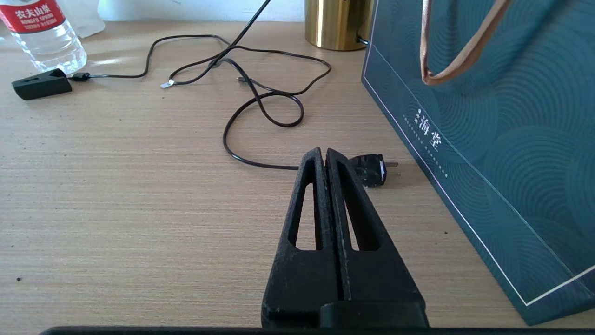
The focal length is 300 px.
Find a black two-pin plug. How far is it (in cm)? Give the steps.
Pixel: (372, 170)
Edges: (366, 154), (373, 187)
Size in the image = √((373 - 366)² + (187 - 154)²) = 34 px
Actual size ≈ 3.2 cm
Depth = focal length · actual size / size in the image = 300 · 3.2 / 34 = 28.2 cm
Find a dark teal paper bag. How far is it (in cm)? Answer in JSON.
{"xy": [488, 139], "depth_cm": 21.3}
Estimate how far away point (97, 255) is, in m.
0.244
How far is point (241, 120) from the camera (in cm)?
36.4
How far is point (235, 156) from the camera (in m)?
0.317
